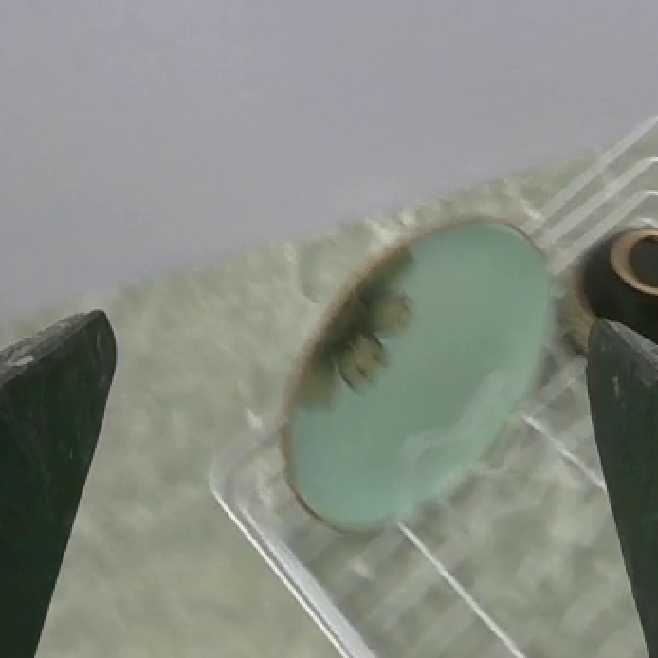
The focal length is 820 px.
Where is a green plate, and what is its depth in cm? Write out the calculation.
Pixel: (425, 351)
Endpoints: (315, 516), (514, 227)
Size in the image = √((514 - 315)² + (516 - 227)²) = 351 px
Real size ≈ 19.7 cm
Distance = focal length × real size / size in the image = 820 × 19.7 / 351 = 46.0 cm
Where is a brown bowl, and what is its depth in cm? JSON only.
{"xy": [641, 281], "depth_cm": 52.6}
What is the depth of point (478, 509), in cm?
52.8
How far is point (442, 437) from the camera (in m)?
0.489
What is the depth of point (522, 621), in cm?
48.5
